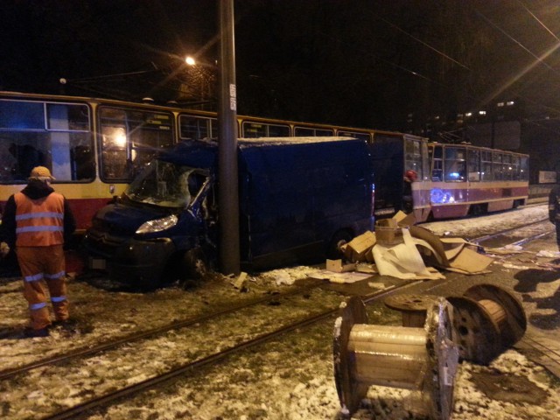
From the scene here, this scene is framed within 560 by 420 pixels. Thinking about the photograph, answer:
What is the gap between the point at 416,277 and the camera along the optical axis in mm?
7836

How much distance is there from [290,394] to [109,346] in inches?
81.7

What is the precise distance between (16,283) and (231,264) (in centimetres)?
343

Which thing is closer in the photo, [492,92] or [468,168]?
[468,168]

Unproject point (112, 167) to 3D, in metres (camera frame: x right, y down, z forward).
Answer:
(-3.30, -0.83, 8.92)

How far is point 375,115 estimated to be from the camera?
26.4m

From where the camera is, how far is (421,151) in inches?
621

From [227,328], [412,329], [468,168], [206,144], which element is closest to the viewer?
[412,329]

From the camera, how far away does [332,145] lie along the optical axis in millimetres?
9070

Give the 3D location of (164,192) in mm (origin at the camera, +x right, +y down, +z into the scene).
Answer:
(-1910, -283, 7531)

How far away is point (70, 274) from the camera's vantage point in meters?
7.71

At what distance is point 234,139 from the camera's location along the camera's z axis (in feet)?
25.2

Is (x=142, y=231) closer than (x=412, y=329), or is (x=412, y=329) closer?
(x=412, y=329)

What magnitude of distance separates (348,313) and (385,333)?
31cm

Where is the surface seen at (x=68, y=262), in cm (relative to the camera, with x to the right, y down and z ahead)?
(-399, 100, 857)

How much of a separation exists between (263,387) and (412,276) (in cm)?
463

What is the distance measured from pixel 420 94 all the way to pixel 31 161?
22551mm

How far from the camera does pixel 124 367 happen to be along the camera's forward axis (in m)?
4.29

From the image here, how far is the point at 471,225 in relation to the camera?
53.2 ft

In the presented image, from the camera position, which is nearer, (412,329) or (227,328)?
(412,329)

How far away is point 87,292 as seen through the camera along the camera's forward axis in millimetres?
6797

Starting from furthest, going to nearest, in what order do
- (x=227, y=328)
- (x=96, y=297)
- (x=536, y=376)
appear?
(x=96, y=297) → (x=227, y=328) → (x=536, y=376)

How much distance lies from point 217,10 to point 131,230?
3.90 m
